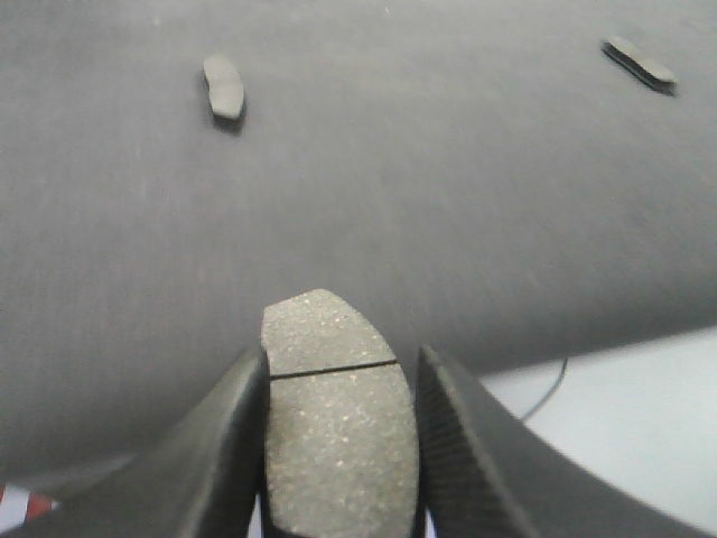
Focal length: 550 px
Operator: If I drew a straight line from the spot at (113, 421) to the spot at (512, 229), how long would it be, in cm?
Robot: 31.1
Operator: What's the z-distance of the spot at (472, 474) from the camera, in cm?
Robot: 7.7
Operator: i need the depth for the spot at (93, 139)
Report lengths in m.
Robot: 0.454
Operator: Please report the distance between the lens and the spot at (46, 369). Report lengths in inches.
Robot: 13.7
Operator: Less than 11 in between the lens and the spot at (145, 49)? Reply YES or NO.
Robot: NO
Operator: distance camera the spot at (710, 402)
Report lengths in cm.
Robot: 116.1
